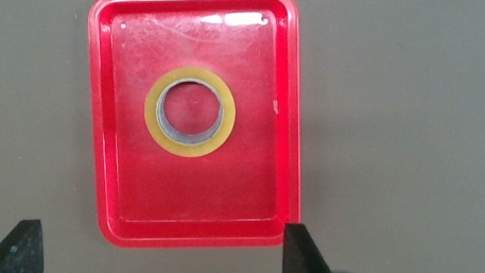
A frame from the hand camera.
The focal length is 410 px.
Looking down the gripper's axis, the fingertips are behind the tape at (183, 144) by 34.3 cm.
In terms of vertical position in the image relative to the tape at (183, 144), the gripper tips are further down.
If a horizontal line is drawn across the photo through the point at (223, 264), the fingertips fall above it.
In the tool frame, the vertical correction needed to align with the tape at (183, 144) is 5.7 cm down.
